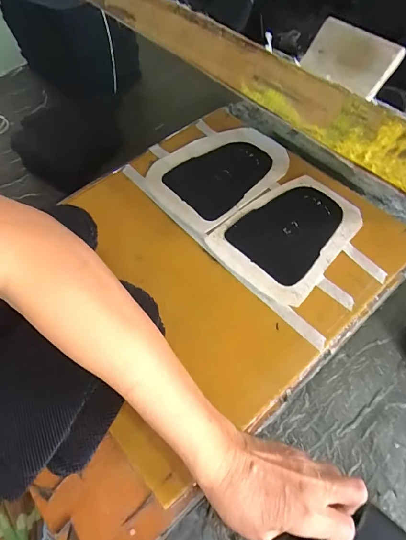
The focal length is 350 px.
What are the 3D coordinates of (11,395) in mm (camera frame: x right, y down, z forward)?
(-157, 103, 286)

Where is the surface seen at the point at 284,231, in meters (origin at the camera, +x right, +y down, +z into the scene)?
(0.100, -0.047, 0.425)

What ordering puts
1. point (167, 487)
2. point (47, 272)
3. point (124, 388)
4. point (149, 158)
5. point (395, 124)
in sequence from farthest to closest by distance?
point (149, 158)
point (167, 487)
point (124, 388)
point (47, 272)
point (395, 124)

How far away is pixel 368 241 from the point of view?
0.416m

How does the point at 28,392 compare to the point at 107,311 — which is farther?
the point at 28,392

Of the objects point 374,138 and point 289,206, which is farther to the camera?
point 289,206

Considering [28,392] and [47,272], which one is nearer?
[47,272]

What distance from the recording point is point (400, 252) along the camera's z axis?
40.6cm

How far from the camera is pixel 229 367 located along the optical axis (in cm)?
34.9

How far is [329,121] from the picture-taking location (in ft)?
0.673

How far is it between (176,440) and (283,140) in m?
0.465

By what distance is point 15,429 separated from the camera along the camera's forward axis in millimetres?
275

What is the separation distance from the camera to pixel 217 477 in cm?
25.2

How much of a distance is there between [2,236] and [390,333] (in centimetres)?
40.8

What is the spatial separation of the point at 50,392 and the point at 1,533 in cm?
10.2

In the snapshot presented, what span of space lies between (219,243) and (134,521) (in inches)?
11.11

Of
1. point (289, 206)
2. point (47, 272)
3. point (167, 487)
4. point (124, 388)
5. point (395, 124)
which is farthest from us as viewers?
point (289, 206)

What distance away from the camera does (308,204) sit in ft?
1.462

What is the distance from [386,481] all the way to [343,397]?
0.080 metres

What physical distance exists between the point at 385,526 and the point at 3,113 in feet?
2.585

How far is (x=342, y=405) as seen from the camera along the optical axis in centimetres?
36.7

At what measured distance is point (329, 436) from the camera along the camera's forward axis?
13.80 inches

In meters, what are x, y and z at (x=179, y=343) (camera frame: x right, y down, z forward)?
(-0.025, 0.079, 0.370)
